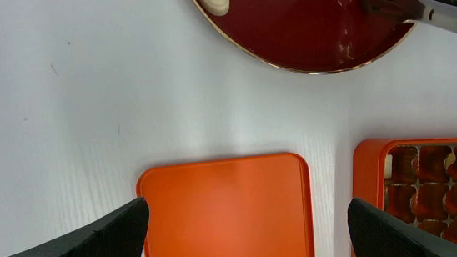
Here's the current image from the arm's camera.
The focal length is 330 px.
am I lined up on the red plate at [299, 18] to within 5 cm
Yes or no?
No.
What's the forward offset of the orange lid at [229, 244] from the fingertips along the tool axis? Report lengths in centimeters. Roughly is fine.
9 cm.
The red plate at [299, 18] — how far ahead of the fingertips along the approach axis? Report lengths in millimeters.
265 mm.
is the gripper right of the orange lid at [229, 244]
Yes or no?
Yes.
